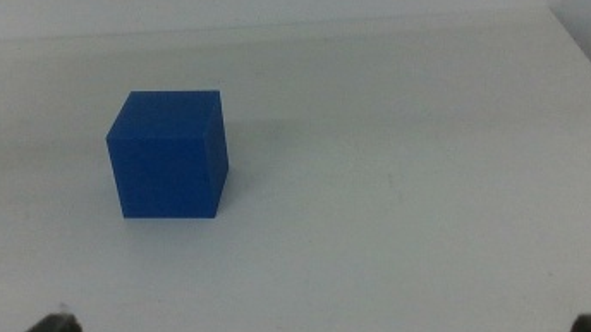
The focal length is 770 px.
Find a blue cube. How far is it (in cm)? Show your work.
Pixel: (165, 140)
Edges: (167, 92), (167, 217)
Size in the image = 217 − 92 = 125 px
True size ≈ 6.8 cm
Distance = focal length × true size ÷ size in the image = 770 × 6.8 ÷ 125 = 41.9 cm
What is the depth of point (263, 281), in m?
0.368
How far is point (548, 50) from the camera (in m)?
0.558
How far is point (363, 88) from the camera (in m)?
0.528
